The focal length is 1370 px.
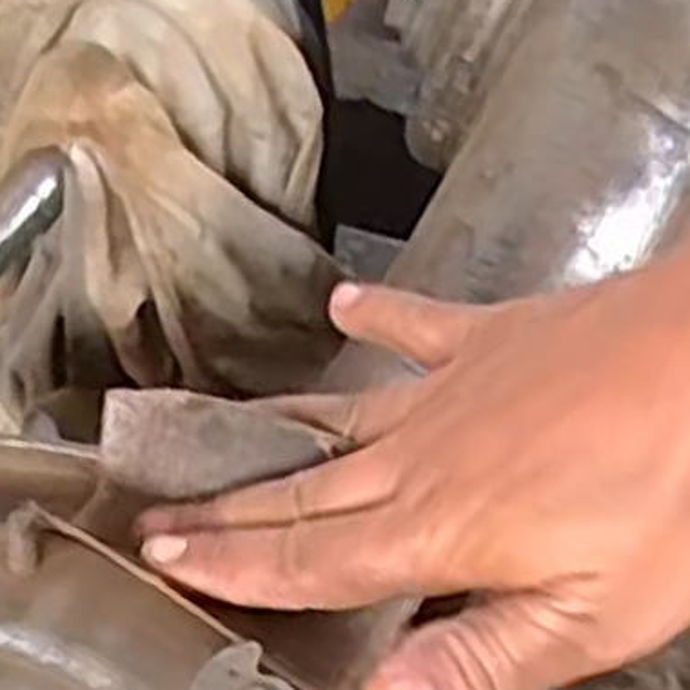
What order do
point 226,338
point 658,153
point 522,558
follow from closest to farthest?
point 522,558
point 658,153
point 226,338

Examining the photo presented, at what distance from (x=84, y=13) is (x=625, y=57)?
19.2 centimetres

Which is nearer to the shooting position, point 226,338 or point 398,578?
point 398,578

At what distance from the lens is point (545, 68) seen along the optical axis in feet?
1.547

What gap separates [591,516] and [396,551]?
0.050 metres

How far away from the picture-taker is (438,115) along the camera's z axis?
21.57 inches

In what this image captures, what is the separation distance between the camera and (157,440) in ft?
1.235

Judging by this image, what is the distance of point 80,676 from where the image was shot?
0.333m

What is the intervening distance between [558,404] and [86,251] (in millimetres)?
227

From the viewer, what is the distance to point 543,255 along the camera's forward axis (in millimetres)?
444

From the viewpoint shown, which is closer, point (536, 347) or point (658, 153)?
point (536, 347)

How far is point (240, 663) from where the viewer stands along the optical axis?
0.320m

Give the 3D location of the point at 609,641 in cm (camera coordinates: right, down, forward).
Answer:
(5.6, 6.4, 29.5)

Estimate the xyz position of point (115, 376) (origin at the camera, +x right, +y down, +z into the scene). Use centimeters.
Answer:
(-8.6, 1.2, 51.2)

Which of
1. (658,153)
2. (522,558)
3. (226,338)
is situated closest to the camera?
(522,558)

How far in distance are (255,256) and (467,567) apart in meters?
0.235

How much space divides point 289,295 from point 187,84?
0.298ft

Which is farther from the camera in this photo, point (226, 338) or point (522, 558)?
point (226, 338)

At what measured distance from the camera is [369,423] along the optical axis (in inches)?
14.40

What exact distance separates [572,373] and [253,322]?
23.1 cm

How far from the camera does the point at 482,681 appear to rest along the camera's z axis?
0.294 meters

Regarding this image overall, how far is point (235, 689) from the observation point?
0.314 meters

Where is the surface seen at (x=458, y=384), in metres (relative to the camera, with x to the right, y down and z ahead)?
(0.027, 0.010, 0.336)
